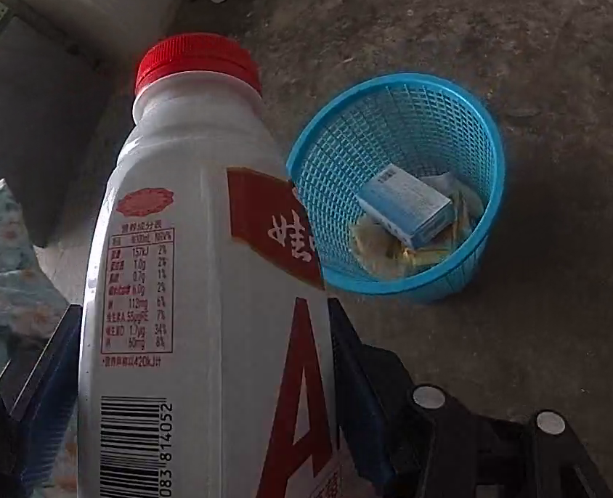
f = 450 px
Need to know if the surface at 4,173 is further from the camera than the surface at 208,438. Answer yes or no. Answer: yes
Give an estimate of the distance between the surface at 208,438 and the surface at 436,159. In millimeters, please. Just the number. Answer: 586
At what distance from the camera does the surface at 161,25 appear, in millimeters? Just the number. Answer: 1199
